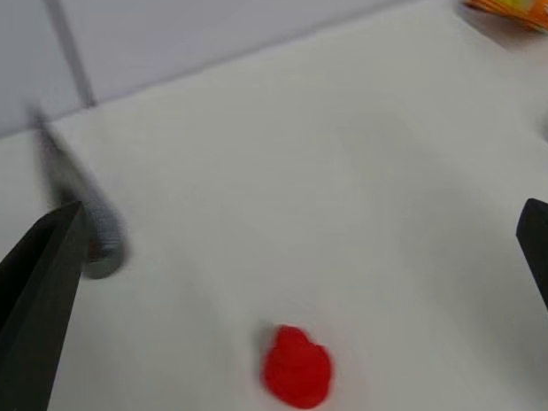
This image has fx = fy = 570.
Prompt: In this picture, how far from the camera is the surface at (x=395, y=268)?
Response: Depth: 0.429 metres.

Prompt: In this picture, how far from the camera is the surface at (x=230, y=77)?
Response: Depth: 0.576 metres.

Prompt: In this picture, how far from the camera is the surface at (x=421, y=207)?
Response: Depth: 0.465 metres.

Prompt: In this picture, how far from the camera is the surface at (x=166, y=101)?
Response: Depth: 0.558 metres.

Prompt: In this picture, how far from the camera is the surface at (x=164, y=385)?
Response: Depth: 0.375 metres.

